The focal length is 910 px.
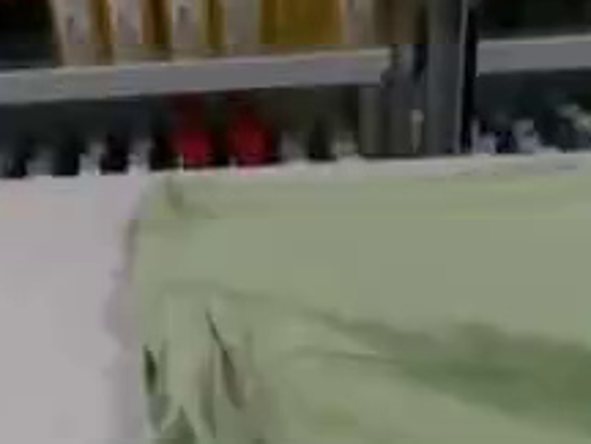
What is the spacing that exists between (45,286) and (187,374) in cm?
12.5

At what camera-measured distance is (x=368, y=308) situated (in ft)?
1.098

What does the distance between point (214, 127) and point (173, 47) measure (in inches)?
7.02

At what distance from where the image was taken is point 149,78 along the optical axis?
1188 millimetres

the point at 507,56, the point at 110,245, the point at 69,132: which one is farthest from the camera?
the point at 69,132

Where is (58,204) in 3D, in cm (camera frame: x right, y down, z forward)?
(-12.8, -1.0, 47.8)

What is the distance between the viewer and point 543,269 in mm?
368

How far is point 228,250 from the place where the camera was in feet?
1.355

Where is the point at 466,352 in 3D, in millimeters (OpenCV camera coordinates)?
(55, 43, 300)

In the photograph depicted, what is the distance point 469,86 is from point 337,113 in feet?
0.901

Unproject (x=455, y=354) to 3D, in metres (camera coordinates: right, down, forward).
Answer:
(0.051, 0.044, 0.299)

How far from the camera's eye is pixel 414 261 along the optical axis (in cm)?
38.2

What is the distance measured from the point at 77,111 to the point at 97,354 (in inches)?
44.43

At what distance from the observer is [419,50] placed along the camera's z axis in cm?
115.7

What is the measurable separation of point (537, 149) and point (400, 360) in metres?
1.105

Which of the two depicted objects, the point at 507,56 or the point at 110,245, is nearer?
the point at 110,245

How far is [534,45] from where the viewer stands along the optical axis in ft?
4.050

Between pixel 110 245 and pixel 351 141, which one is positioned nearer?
pixel 110 245

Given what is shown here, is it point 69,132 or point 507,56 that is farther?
point 69,132

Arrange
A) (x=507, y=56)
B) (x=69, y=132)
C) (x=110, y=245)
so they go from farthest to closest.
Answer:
1. (x=69, y=132)
2. (x=507, y=56)
3. (x=110, y=245)

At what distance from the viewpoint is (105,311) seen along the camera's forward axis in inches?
14.40

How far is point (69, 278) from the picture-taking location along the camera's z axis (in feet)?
1.293
